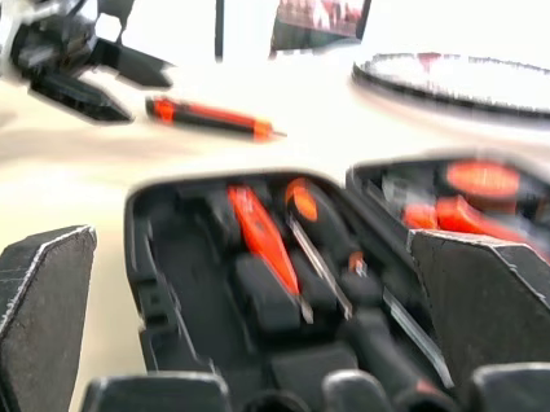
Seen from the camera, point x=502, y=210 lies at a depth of 33.4 cm.
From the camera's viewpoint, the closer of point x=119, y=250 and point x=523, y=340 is point x=523, y=340.
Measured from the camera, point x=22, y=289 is 6.3 cm away.
